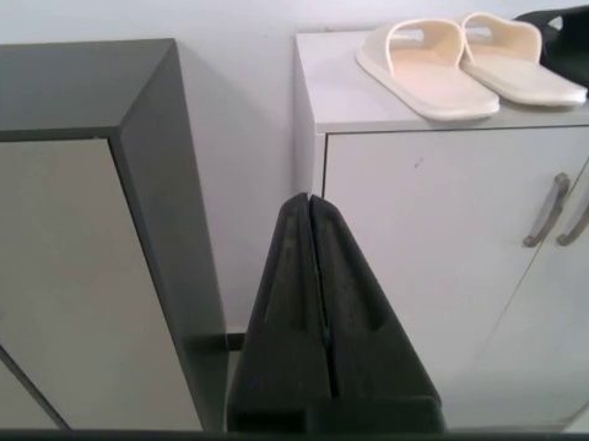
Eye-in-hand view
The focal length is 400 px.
How far does the camera sit from the surface at column 584, row 310?
a: 16.8 inches
b: 4.6 inches
c: 8.8 inches
d: 32.3 inches
Answer:
a: 16.8 inches
Quick one: the surface at column 71, row 118 or the surface at column 414, row 309, which is farther out from the camera?
a: the surface at column 71, row 118
b: the surface at column 414, row 309
Answer:
b: the surface at column 414, row 309
distance the surface at column 584, row 310 and the surface at column 414, row 309
a: 7.3 inches
b: 4.3 inches
c: 12.4 inches
d: 21.0 inches
Answer:
a: 7.3 inches
I want to know how far the surface at column 196, row 251 is from the camera.
a: 13.6 inches
b: 19.2 inches
Answer:
b: 19.2 inches
how far away is the surface at column 124, row 243 from the camera in this shot
a: 26.8 inches
b: 2.6 inches
c: 5.6 inches
d: 12.3 inches
Answer:
d: 12.3 inches
How far is the surface at column 82, row 402 to the surface at column 196, row 251?
a: 4.6 inches
b: 17.0 inches
c: 8.8 inches
Answer:
c: 8.8 inches
how far apart the surface at column 358, row 172 and the surface at column 71, row 118
a: 2.0 inches
b: 15.5 inches
c: 7.9 inches
d: 4.0 inches
Answer:
c: 7.9 inches
Distance of the surface at column 358, row 172 from the lens?
a: 45.3 inches
b: 11.4 inches
c: 22.7 inches
Answer:
b: 11.4 inches
